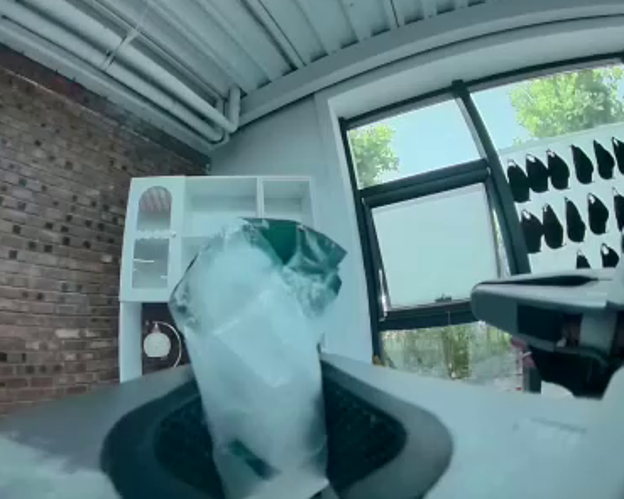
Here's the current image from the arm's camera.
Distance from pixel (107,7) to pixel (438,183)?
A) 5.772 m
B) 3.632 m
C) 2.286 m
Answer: C
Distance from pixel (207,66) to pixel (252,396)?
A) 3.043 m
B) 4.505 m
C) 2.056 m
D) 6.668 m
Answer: C
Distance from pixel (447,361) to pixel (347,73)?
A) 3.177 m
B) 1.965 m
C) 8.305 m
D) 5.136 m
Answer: B
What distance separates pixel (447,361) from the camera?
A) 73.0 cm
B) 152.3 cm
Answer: B
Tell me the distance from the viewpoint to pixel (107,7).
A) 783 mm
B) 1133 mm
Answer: A
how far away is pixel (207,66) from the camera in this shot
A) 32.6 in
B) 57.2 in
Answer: B
